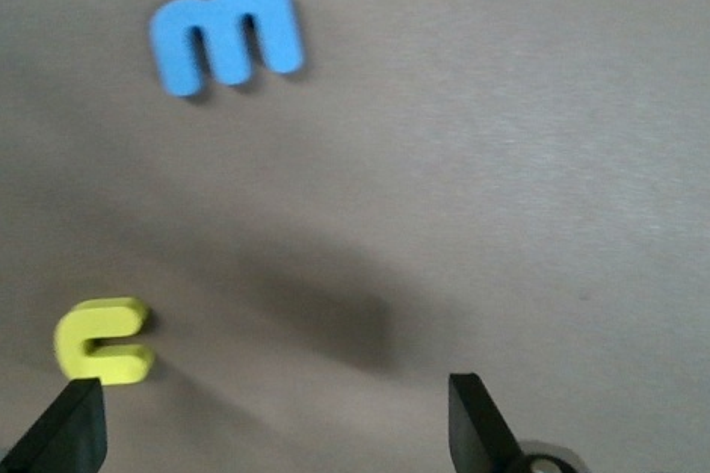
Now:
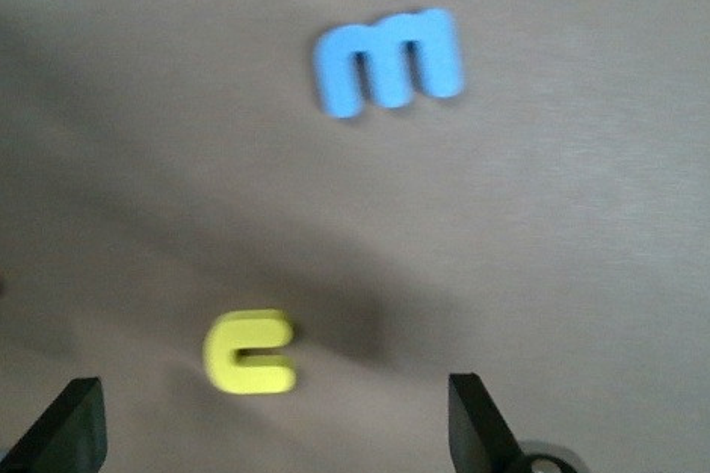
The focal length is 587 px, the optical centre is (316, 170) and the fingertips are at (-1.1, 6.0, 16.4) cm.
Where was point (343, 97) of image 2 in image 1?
[182, 74]
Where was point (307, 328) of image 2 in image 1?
[174, 318]
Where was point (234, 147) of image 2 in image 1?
[79, 129]
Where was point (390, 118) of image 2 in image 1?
[235, 96]
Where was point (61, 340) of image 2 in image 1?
out of view
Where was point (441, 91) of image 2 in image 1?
[283, 66]
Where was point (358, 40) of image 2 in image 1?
[194, 13]
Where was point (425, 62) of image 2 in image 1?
[264, 36]
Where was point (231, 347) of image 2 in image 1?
[83, 337]
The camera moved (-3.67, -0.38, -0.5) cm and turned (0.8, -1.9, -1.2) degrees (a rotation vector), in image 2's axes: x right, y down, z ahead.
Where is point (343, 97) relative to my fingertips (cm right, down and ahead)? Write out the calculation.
Same point in image 1: (182, 74)
Lens distortion: small
Without the rotation = (182, 74) rotated by (-0.8, 1.9, 1.2) degrees = (205, 80)
Parallax in x = 205 - 343 = -138 px
Pixels from centre = 205 - 316 = -111 px
Depth = (focal length * move right - pixels from centre * move ahead) / parallax = (587 * (-3.67) - (-111) * (-0.5)) / (-138) = (-2154.29 - 55.5) / (-138) = -2209.79 / (-138) = 16.0 cm
Right of the camera = (x - centre x) * depth / focal length = (343 - 316) * 16.0 / 587 = 0.7 cm
Down from the camera = (y - centre y) * depth / focal length = (97 - 170) * 16.0 / 587 = -2.0 cm
Offset = (right, down, depth) - fingertips = (0.7, -2.0, 16.0) - (-1.1, 6.0, 16.4) = (1.8, -8.0, -0.4) cm
Between the fingers? no
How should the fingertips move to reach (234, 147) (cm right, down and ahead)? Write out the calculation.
Same point in image 1: (79, 129)
Lens distortion: small
Without the rotation = (79, 129) rotated by (-0.8, 1.9, 1.2) degrees = (102, 133)
Parallax in x = 102 - 234 = -132 px
Pixels from centre = 102 - 316 = -214 px
Depth = (focal length * move right - pixels from centre * move ahead) / parallax = (587 * (-3.67) - (-214) * (-0.5)) / (-132) = (-2154.29 - 107) / (-132) = -2261.29 / (-132) = 17.1 cm
Right of the camera = (x - centre x) * depth / focal length = (234 - 316) * 17.1 / 587 = -2.4 cm
Down from the camera = (y - centre y) * depth / focal length = (147 - 170) * 17.1 / 587 = -0.7 cm
Offset = (right, down, depth) - fingertips = (-2.4, -0.7, 17.1) - (-1.1, 6.0, 16.4) = (-1.3, -6.7, 0.7) cm
Between the fingers? no
